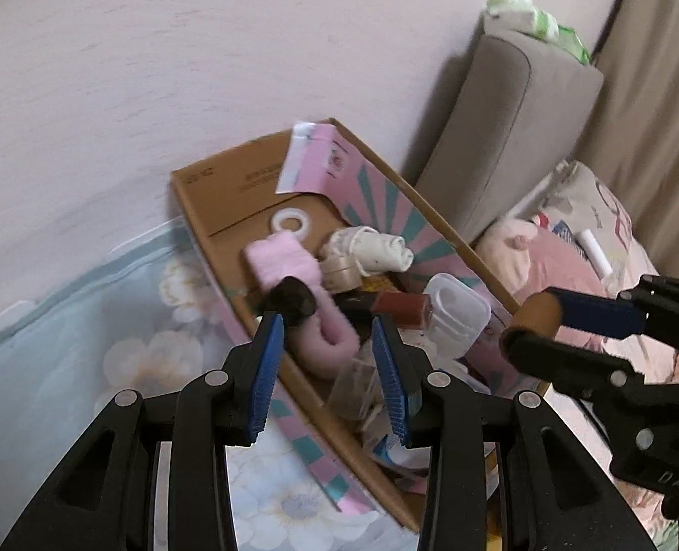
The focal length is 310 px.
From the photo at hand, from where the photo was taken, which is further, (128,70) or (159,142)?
(159,142)

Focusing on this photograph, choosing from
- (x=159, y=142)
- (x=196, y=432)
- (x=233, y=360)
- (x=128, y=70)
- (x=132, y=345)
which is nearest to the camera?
(x=196, y=432)

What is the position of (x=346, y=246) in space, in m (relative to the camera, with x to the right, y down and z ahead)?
(0.006, -0.028, 0.296)

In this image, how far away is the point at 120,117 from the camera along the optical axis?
0.142 meters

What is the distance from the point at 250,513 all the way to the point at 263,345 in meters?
0.225

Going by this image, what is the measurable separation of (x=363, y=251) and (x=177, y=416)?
24.4 centimetres

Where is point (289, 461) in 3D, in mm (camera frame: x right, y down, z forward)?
(-43, 170, 242)

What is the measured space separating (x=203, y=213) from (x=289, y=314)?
12.3 cm

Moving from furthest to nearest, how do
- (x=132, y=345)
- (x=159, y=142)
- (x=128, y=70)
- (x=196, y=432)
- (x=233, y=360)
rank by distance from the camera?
(x=132, y=345)
(x=159, y=142)
(x=128, y=70)
(x=233, y=360)
(x=196, y=432)

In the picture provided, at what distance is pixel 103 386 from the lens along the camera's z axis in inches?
9.14

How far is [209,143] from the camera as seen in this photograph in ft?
0.700

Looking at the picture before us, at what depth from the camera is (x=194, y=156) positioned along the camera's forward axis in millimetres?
212

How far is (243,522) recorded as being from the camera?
0.199m

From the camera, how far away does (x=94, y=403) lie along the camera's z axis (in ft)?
0.719

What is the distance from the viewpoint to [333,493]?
0.740 feet

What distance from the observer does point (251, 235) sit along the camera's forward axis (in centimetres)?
30.8

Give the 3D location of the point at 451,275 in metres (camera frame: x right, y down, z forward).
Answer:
(0.098, 0.001, 0.258)

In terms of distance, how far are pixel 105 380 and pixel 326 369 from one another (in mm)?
229

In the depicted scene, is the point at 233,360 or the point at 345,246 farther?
the point at 345,246

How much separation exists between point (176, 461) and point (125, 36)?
206 mm

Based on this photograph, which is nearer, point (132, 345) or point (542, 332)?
point (542, 332)

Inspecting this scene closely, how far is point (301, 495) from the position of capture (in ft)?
0.741
